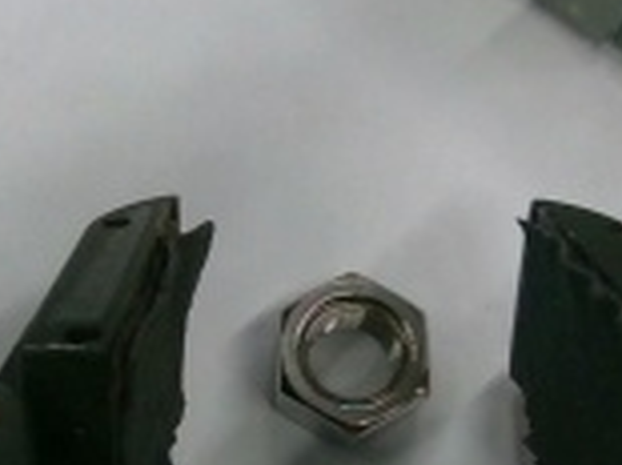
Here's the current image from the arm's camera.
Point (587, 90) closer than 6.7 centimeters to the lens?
no
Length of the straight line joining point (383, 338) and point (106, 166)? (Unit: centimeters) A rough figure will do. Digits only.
5
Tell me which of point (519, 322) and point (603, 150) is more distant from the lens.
point (603, 150)
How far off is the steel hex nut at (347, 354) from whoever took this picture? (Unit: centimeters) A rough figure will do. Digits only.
13
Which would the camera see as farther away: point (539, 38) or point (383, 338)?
point (539, 38)
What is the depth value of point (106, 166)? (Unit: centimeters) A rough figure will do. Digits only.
14
